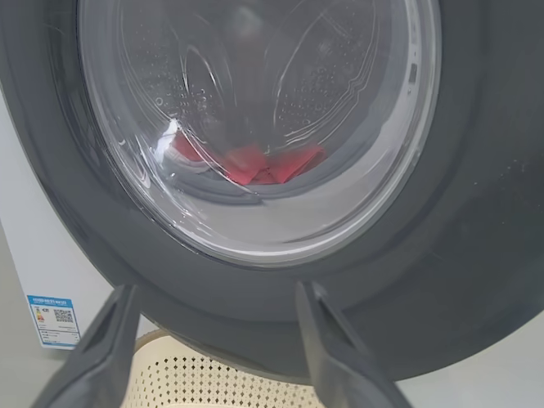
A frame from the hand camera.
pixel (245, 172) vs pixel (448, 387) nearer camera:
pixel (245, 172)
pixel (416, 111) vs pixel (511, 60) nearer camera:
pixel (511, 60)
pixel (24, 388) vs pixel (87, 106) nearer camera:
pixel (87, 106)
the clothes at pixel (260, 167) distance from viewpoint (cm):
41.9
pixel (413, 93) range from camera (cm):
36.7
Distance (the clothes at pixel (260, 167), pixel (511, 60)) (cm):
22.0
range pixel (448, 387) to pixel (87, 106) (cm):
60.7
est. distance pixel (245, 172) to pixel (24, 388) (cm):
42.2
